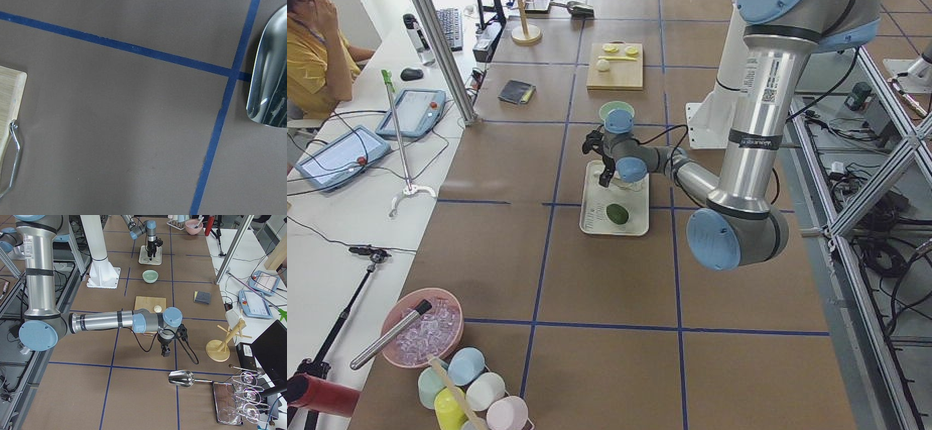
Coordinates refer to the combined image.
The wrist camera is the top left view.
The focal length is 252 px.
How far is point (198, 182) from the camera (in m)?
0.315
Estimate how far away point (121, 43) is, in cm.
31.3
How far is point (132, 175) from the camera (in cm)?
32.2
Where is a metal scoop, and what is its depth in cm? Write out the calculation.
Location: (278, 70)
Opposite edges: (275, 11), (275, 126)
Apparent size = 126 - 11 = 115 px
True size ~ 12.9 cm
Depth = focal length * true size / apparent size = 252 * 12.9 / 115 = 28.3 cm
